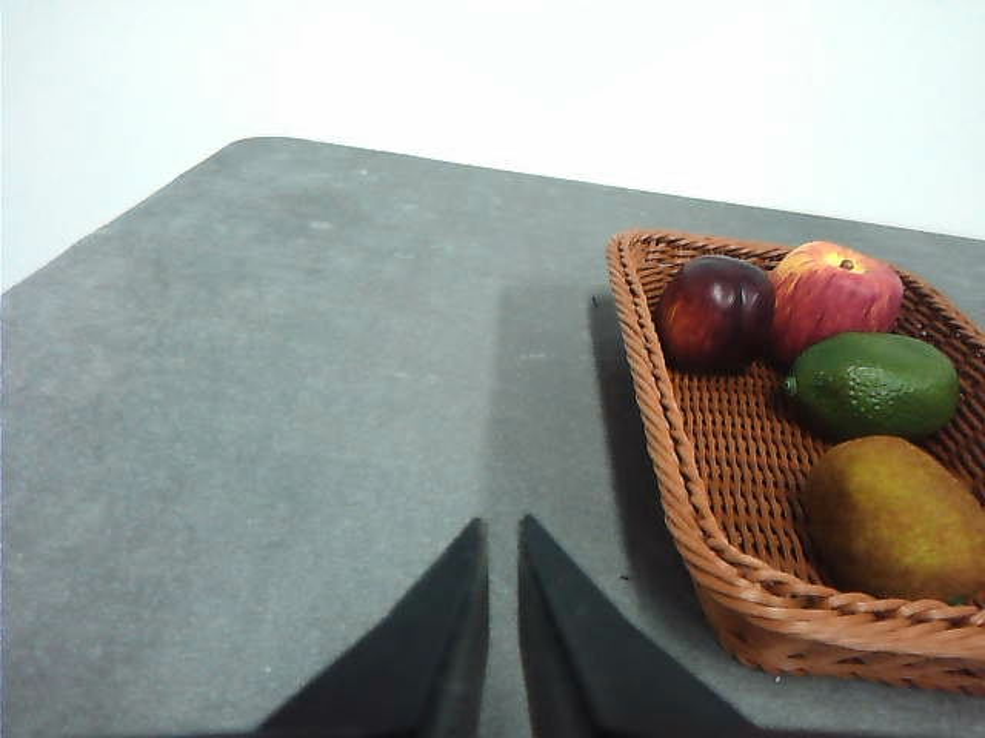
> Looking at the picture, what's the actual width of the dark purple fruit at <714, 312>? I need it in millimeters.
59mm
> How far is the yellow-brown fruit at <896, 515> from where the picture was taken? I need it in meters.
0.248m
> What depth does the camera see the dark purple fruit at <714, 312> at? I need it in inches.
14.3in
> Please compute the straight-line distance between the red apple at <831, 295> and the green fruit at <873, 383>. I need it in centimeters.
5.9cm
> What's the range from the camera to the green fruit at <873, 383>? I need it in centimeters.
32.9cm
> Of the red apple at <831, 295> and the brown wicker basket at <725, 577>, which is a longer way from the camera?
the red apple
